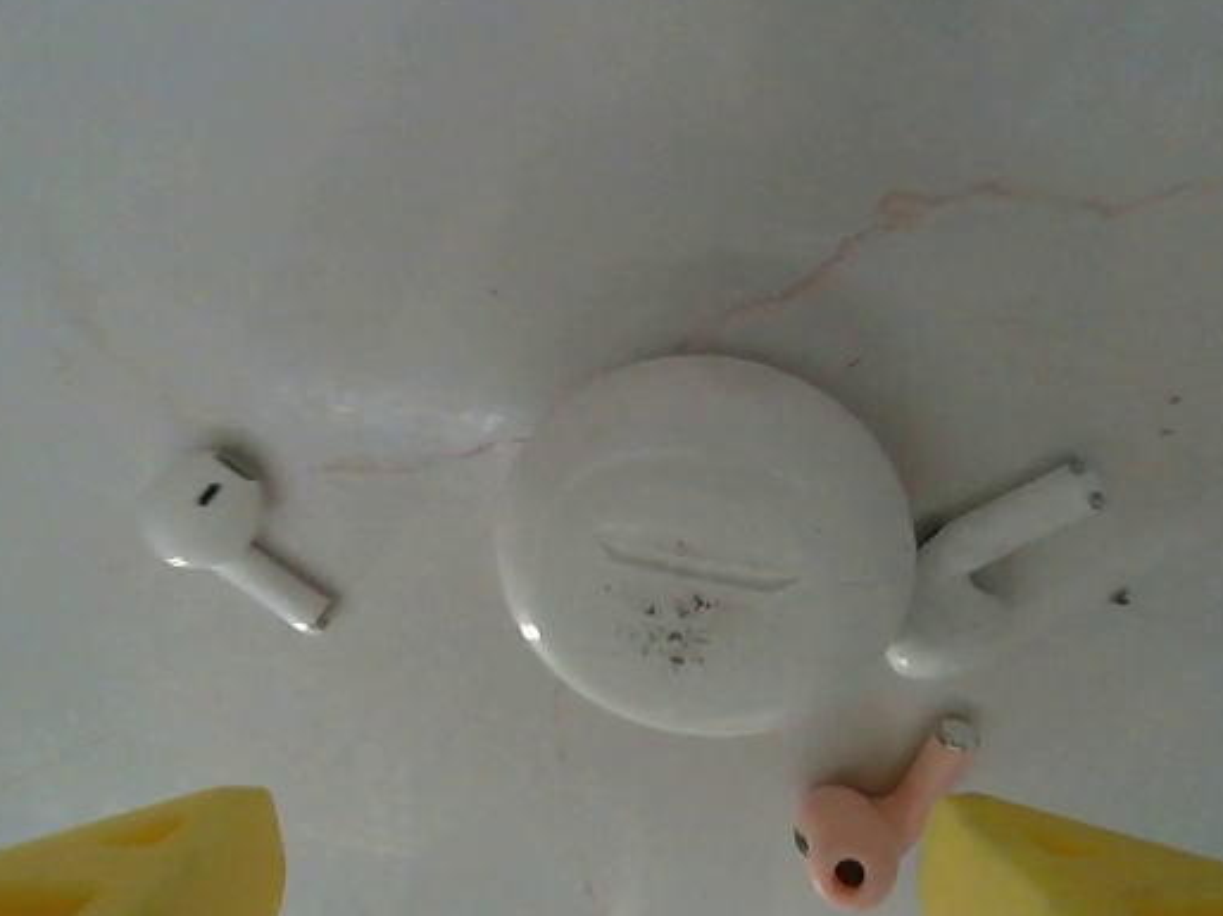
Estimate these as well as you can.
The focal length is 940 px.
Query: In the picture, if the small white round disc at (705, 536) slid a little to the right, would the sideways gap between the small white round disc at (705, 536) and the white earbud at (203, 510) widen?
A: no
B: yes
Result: B
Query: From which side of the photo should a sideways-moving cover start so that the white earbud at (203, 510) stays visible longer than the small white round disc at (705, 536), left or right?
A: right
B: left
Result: A
